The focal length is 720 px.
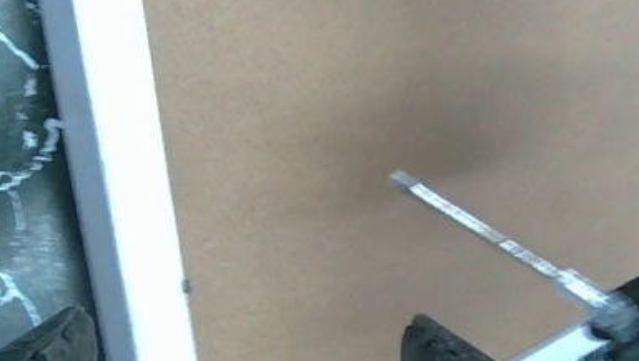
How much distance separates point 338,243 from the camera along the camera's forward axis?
24.9 centimetres

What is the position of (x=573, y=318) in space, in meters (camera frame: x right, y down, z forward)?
(0.122, 0.067, 0.355)

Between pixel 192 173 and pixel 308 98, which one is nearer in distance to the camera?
pixel 192 173

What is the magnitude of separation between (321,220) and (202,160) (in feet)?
0.172

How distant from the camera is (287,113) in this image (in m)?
0.226

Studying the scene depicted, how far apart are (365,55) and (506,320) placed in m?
0.145

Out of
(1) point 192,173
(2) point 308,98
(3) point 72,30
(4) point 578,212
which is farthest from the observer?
(4) point 578,212

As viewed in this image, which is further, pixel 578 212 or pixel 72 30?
pixel 578 212

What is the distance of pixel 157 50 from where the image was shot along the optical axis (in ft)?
0.637

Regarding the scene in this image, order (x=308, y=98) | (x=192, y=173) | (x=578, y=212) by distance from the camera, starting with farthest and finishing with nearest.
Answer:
1. (x=578, y=212)
2. (x=308, y=98)
3. (x=192, y=173)

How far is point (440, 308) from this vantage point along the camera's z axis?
290mm

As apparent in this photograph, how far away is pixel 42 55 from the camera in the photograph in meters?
0.194

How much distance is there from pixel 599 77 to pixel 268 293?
19.2cm

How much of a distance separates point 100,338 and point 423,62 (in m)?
0.145

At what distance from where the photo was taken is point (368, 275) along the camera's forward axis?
0.856 feet

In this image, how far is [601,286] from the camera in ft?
1.206

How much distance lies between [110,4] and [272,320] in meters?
0.112

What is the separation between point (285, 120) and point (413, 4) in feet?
0.215

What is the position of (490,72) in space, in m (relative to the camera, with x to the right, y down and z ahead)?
(0.065, -0.041, 0.287)

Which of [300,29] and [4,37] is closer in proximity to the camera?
[4,37]

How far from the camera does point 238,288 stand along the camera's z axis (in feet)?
0.736

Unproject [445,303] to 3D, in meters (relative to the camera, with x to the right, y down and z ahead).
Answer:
(0.050, 0.050, 0.292)

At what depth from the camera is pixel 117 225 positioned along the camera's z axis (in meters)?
0.190
